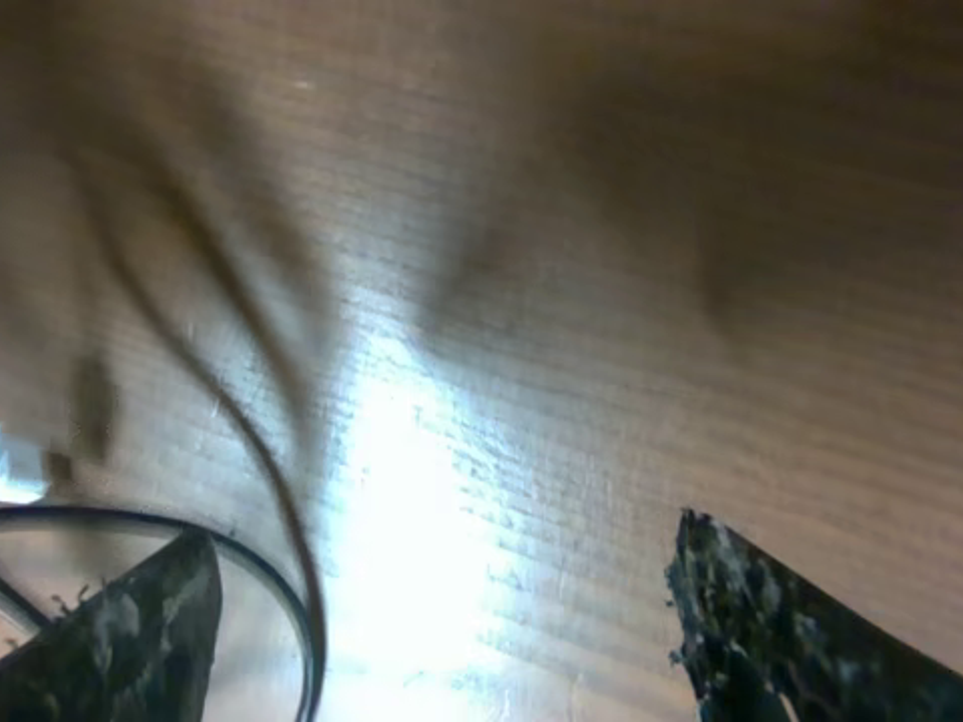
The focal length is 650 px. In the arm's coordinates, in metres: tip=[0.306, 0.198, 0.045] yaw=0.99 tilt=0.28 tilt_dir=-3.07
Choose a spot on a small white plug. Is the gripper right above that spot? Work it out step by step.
Small white plug: pixel (5, 464)
Where the gripper would land: (471, 463)
Gap right in the picture ≈ -0.127 m
Gap up in the picture ≈ -0.011 m
Picture right, in the arm's axes = (cos(yaw), sin(yaw)) = (cos(0.99), sin(0.99)) = (0.549, 0.836)
Picture up, in the arm's axes = (-sin(yaw), cos(yaw)) = (-0.836, 0.549)
Move = gap right · picture right + gap up · picture up = -0.127 · (0.549, 0.836) + (-0.011) · (-0.836, 0.549) = (-0.061, -0.112) m
New position = tip + move = (0.306, 0.198) + (-0.061, -0.112) = (0.245, 0.086) m
Length of the move = √((-0.061)² + (-0.112)²) = 0.128 m
Lined up (within 0.02 m)? 0.128 ≥ 0.02, so no
